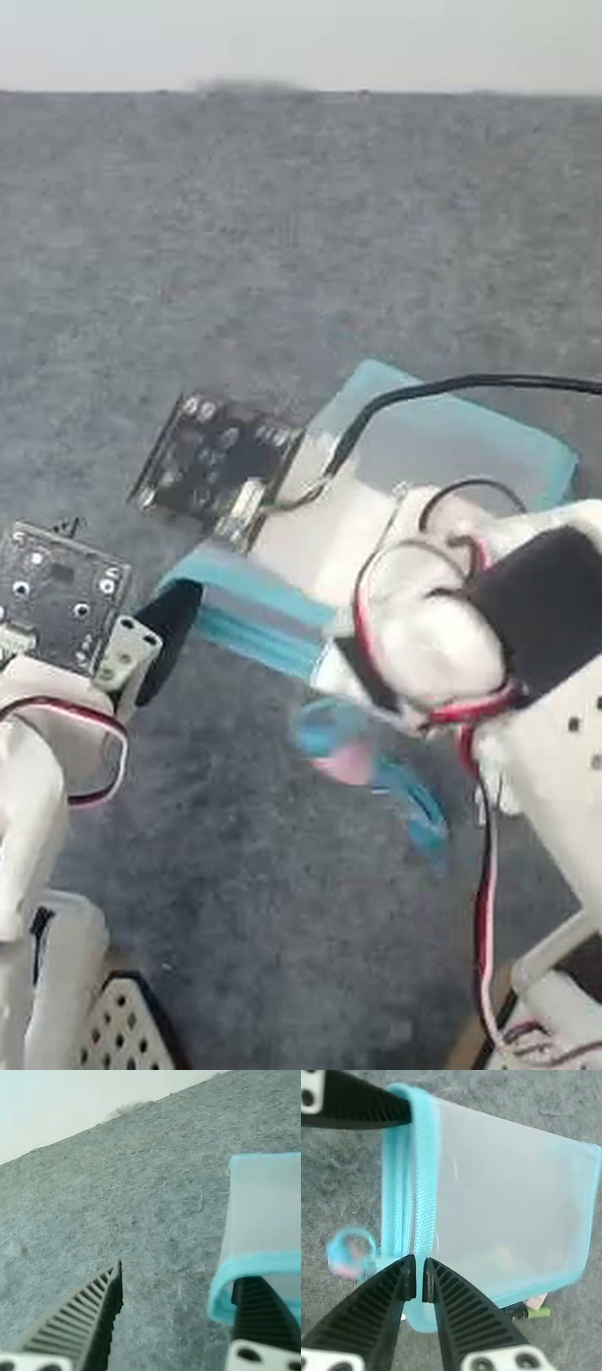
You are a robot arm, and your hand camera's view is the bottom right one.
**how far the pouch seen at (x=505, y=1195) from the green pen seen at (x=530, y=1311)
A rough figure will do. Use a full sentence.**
From the pouch seen at (x=505, y=1195) to the green pen seen at (x=530, y=1311) it is 14 cm.

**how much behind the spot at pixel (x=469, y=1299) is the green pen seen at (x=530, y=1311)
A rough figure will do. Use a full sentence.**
With the spot at pixel (x=469, y=1299) set to zero depth, the green pen seen at (x=530, y=1311) sits at 19 cm.

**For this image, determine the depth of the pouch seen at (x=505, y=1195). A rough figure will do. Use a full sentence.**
From where the picture was taken, the pouch seen at (x=505, y=1195) is about 22 cm away.

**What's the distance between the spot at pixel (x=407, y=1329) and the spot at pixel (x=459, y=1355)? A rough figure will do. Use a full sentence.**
The direct distance between the spot at pixel (x=407, y=1329) and the spot at pixel (x=459, y=1355) works out to 20 cm.

